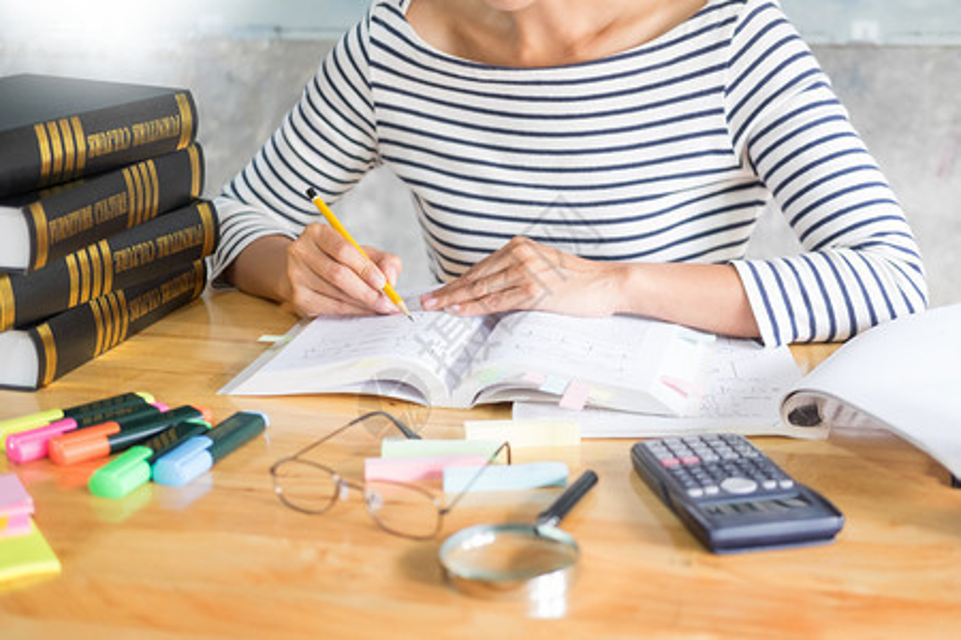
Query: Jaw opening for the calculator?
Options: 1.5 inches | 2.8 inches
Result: 2.8 inches
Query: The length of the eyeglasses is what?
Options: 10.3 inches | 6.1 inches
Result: 6.1 inches
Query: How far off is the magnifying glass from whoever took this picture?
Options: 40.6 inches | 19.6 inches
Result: 40.6 inches
